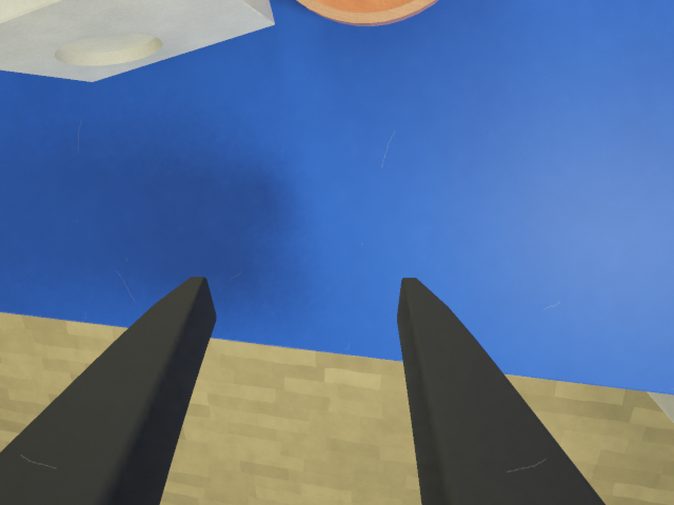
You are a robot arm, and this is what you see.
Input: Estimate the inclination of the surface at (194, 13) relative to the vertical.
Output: 0°
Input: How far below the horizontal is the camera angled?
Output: 70°
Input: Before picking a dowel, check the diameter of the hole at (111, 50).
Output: 0.04m
